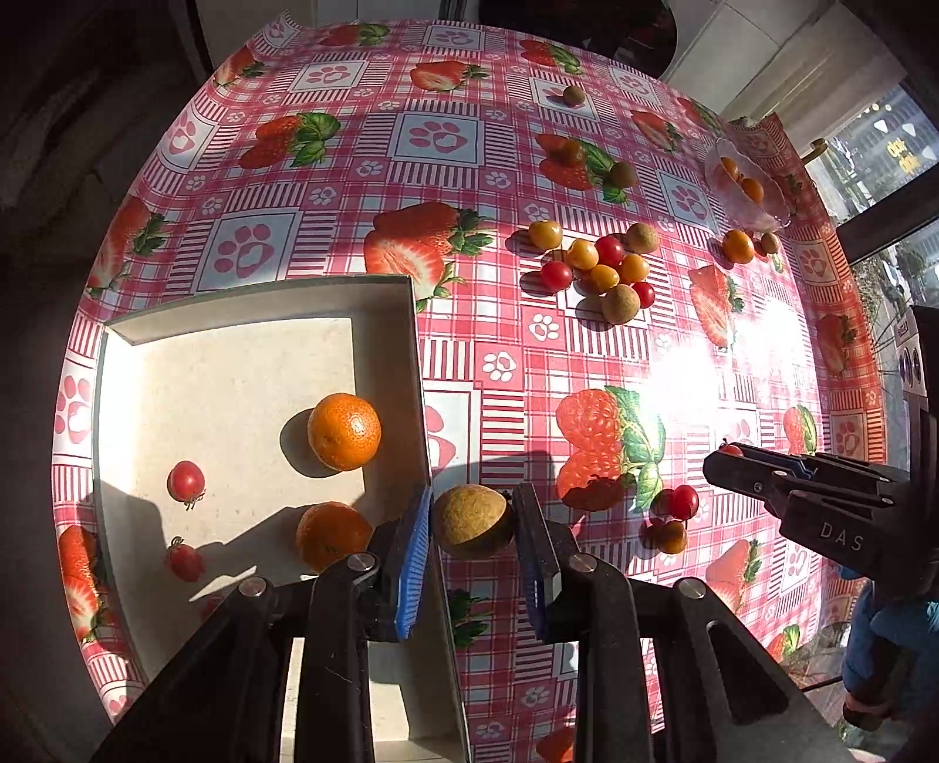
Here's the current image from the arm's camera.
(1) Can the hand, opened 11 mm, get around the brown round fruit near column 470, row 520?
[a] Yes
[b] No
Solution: b
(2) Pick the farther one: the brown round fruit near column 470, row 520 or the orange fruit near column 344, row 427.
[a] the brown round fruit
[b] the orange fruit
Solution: b
